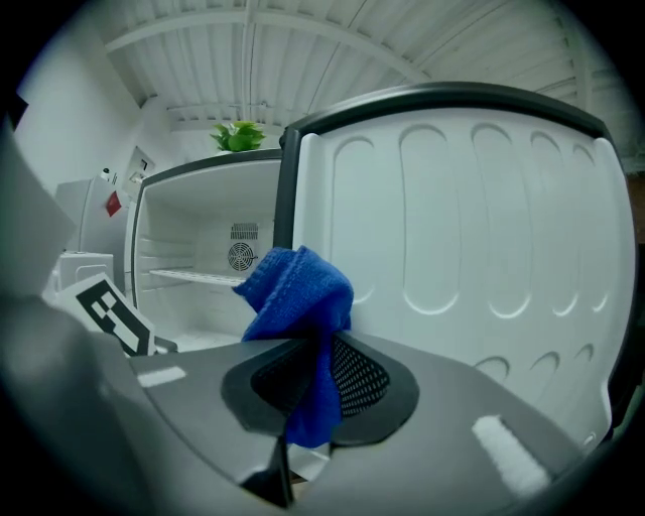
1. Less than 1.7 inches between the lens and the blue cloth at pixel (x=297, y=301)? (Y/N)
N
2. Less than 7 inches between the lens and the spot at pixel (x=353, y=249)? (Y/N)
Y
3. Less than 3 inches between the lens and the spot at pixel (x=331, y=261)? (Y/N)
N
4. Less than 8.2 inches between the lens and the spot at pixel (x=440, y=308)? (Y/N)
Y
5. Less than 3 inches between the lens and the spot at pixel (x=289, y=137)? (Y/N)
N
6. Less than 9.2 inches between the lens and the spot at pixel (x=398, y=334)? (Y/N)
Y
